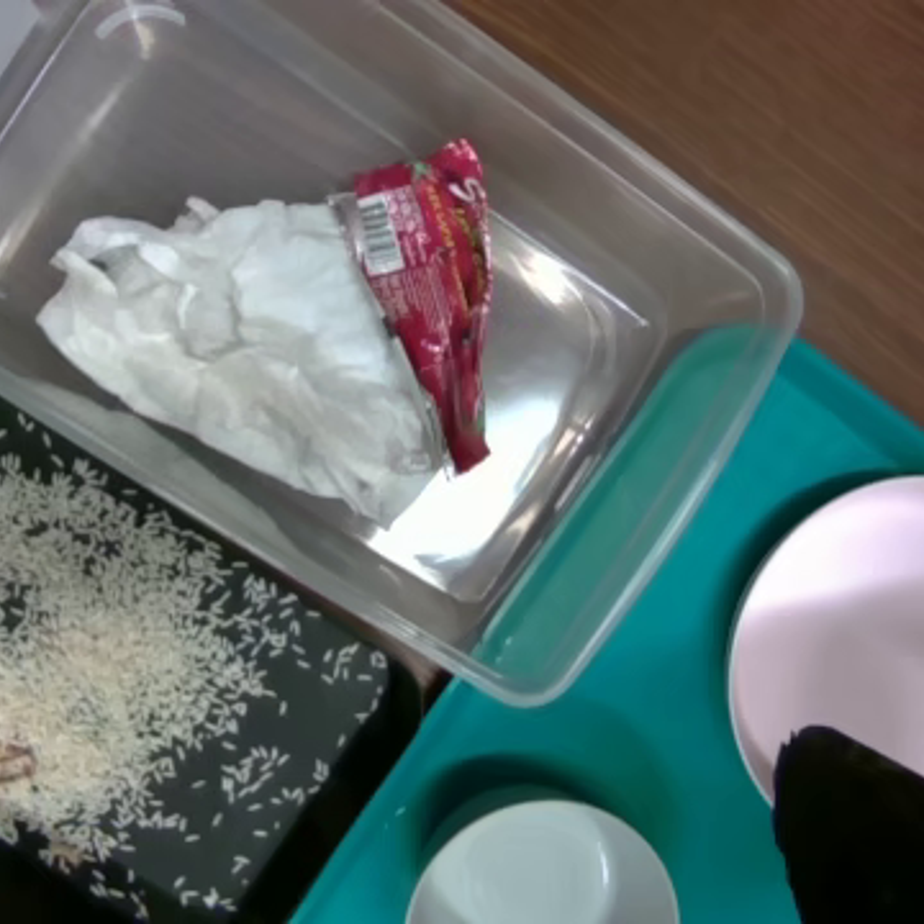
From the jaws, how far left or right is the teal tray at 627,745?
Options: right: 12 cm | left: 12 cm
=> right: 12 cm
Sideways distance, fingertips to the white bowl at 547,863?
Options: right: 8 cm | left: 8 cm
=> right: 8 cm
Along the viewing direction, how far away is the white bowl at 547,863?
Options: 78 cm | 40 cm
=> 40 cm
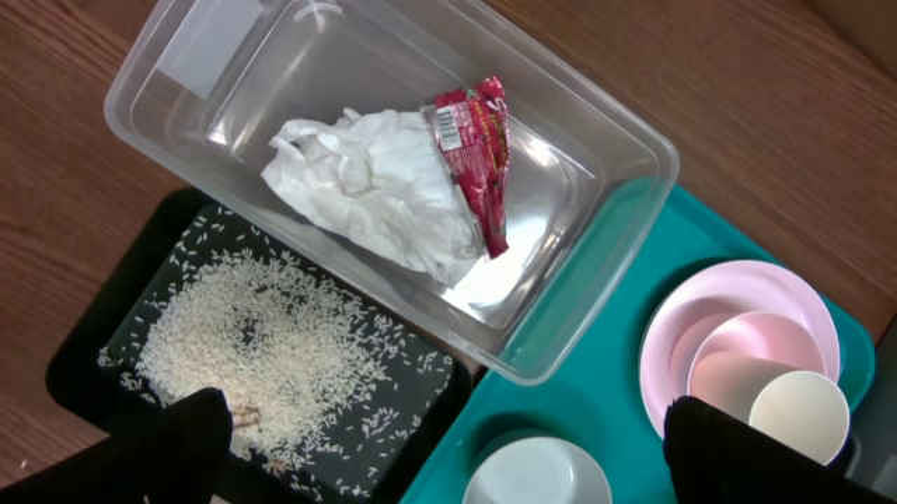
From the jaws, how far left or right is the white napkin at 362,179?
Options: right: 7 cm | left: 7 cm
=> left: 7 cm
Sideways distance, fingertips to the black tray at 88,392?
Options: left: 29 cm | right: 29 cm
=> left: 29 cm
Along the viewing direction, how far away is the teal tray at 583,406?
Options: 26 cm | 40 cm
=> 40 cm
